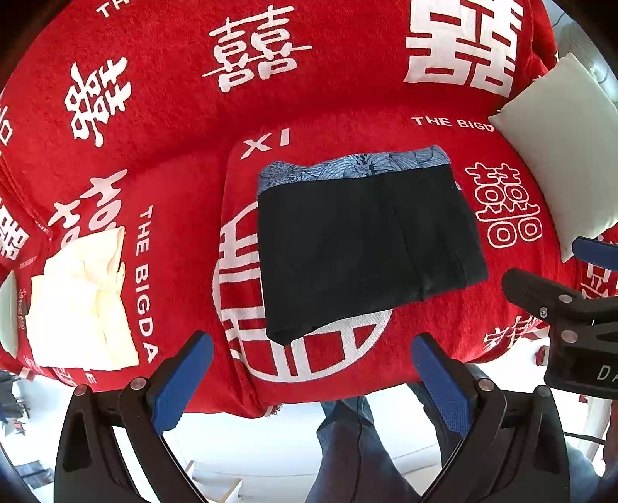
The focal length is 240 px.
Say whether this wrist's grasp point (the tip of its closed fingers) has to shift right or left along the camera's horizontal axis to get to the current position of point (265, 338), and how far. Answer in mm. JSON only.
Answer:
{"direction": "left", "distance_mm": 66}

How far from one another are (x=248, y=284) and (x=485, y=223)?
40.4 centimetres

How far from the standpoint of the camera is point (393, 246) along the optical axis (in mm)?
263

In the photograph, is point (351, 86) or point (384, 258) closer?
point (384, 258)

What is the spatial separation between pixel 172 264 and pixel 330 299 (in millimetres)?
289

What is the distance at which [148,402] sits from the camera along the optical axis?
6.1 centimetres

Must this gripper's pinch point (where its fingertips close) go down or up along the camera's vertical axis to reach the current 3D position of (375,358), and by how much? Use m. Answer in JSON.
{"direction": "down", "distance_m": 0.099}

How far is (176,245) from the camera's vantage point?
378mm

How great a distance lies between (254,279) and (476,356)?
0.412m

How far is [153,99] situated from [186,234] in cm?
28.1

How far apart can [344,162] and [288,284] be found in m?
0.168

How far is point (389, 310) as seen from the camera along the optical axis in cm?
31.3

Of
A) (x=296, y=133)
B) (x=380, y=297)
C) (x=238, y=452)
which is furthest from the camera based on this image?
(x=238, y=452)

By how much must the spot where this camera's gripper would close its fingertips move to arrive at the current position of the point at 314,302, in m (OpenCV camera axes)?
(0.003, 0.006, 0.126)

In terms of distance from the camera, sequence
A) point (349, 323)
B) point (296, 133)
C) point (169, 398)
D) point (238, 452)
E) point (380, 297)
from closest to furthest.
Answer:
point (169, 398), point (380, 297), point (349, 323), point (296, 133), point (238, 452)

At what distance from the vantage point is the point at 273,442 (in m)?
0.740

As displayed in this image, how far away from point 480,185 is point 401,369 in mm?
353

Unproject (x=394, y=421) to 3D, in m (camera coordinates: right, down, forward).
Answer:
(0.319, 0.604, 0.732)

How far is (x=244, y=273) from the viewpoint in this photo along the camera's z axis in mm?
359

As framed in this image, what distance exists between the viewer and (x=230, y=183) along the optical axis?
422mm

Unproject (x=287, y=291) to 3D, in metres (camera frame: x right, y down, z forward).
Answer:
(-0.026, 0.030, 0.260)

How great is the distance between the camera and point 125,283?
354 millimetres

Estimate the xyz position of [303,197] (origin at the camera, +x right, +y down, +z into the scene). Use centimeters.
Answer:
(-0.9, -7.9, 27.4)

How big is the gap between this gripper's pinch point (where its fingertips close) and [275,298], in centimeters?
13.8

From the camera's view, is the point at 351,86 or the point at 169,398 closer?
the point at 169,398

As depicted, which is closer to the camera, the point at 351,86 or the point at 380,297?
the point at 380,297

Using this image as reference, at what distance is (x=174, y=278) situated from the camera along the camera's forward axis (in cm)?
36.0
